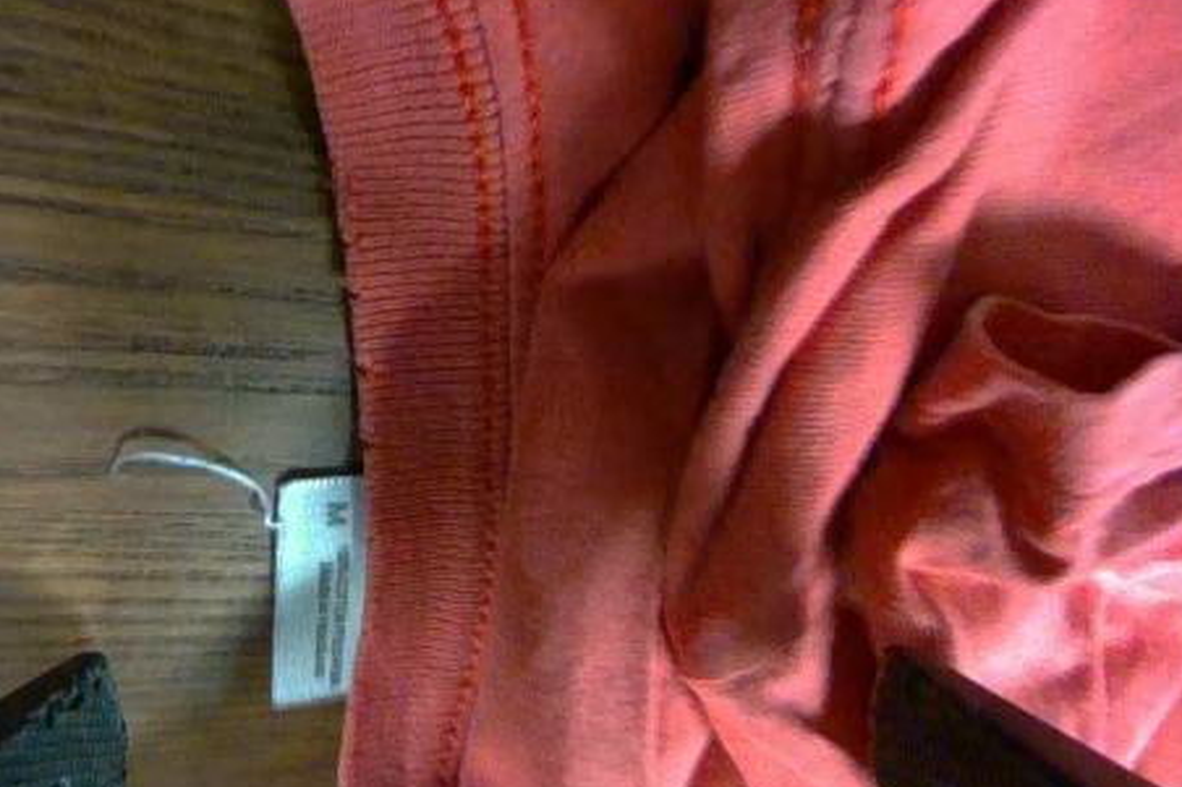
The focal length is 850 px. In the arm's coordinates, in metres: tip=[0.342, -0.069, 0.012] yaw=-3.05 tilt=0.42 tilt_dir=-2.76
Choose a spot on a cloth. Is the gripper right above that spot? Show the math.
Cloth: pixel (840, 202)
Spot straight below the gripper: (467, 653)
Error right in the picture ≈ 0.036 m
Error up in the picture ≈ 0.053 m
Picture right, in the arm's axes = (cos(yaw), sin(yaw)) = (cos(-3.05), sin(-3.05)) = (-0.996, -0.091)
Picture up, in the arm's axes = (-sin(yaw), cos(yaw)) = (0.091, -0.996)
Move = error right × picture right + error up × picture up = 0.036 × (-0.996, -0.091) + 0.053 × (0.091, -0.996) = (-0.031, -0.056) m
Target = tip + move = (0.342, -0.069) + (-0.031, -0.056) = (0.311, -0.125) m
Length of the move = √((-0.031)² + (-0.056)²) = 0.064 m
Lined up (within 0.02 m)? 0.064 ≥ 0.02, so no
